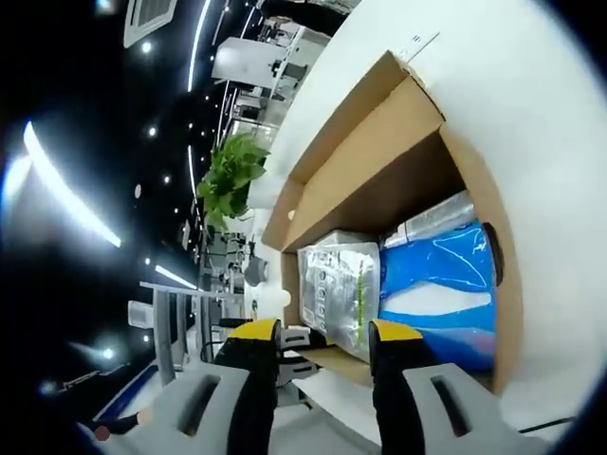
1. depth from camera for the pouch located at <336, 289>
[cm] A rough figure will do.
Its depth is about 21 cm.
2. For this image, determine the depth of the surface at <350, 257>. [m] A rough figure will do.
Roughly 0.19 m.
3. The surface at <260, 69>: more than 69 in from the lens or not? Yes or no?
Yes
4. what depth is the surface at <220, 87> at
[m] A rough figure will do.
Approximately 4.12 m.
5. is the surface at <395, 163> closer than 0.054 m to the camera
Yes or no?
No
